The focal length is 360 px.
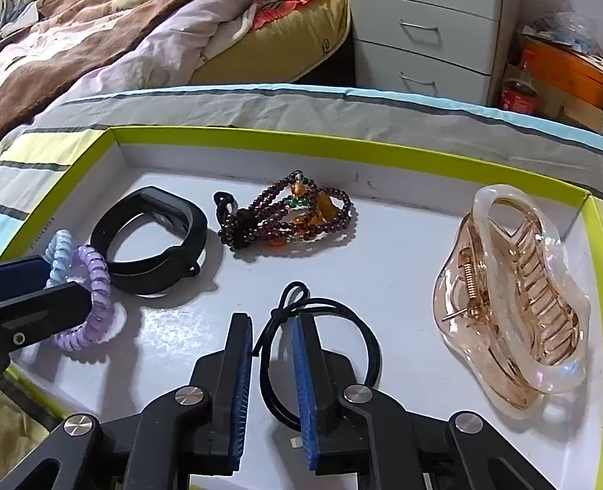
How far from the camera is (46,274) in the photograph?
0.455ft

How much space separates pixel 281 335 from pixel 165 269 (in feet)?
0.18

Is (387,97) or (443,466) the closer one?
(443,466)

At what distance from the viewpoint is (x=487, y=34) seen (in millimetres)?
616

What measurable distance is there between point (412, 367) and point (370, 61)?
3.038 feet

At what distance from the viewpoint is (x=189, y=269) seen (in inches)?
6.04

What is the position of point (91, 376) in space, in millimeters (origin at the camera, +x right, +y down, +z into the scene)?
(-90, 58, 131)

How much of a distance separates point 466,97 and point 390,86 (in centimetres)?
21.4

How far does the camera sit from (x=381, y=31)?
77.7 cm

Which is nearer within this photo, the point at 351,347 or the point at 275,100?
the point at 351,347

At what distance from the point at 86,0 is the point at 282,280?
1501 millimetres

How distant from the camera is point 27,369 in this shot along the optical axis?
0.13 m

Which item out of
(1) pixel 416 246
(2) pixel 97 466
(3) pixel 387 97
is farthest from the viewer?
(3) pixel 387 97

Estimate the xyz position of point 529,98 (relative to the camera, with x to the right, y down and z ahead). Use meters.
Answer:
(0.592, -0.363, 0.735)

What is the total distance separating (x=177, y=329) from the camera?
143mm

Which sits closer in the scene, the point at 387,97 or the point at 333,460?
the point at 333,460

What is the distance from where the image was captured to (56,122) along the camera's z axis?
289 mm

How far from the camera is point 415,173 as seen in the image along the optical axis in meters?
0.16

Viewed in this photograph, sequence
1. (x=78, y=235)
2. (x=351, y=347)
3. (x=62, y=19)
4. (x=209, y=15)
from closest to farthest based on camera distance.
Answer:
(x=351, y=347), (x=78, y=235), (x=209, y=15), (x=62, y=19)

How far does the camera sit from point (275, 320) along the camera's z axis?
5.50 inches

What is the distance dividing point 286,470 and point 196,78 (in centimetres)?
67.4

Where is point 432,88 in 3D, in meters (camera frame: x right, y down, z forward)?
(0.340, -0.391, 0.815)

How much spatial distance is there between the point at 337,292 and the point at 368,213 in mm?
45
